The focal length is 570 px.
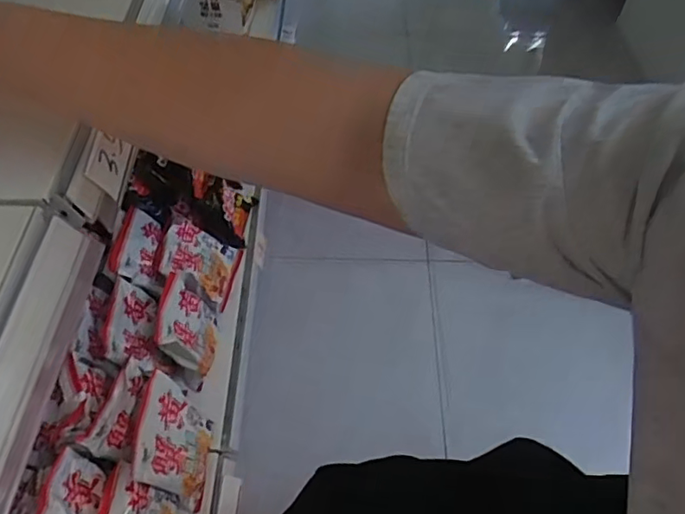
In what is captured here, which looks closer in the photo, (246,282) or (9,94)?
(9,94)

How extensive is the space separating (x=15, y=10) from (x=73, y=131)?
7.9 cm

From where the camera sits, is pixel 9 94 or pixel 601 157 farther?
pixel 9 94

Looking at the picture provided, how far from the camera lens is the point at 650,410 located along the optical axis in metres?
0.30

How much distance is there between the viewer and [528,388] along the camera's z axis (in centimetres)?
91.9

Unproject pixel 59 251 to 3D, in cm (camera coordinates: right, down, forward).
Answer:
(-19.1, -0.4, 38.8)

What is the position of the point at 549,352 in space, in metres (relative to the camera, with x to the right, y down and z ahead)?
(0.321, 0.148, 0.890)

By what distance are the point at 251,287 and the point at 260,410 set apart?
0.701 feet

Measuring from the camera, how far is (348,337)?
3.188ft

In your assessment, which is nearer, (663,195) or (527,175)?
(663,195)

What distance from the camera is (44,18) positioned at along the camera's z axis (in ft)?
1.18

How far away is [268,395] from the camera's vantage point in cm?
100.3

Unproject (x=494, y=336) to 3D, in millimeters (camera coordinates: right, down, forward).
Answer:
(237, 124, 899)

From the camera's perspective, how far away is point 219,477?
0.80 metres

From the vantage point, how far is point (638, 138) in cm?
27.1

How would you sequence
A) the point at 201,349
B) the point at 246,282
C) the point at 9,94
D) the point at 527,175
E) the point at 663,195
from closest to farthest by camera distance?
the point at 663,195, the point at 527,175, the point at 9,94, the point at 201,349, the point at 246,282

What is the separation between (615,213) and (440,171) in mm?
91

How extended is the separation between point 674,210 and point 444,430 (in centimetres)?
76.3

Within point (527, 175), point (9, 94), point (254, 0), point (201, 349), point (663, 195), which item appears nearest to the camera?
point (663, 195)

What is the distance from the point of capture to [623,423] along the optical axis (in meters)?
0.90

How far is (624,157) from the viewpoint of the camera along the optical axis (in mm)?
274

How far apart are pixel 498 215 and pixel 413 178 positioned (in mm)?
53

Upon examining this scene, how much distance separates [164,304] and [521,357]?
21.50 inches
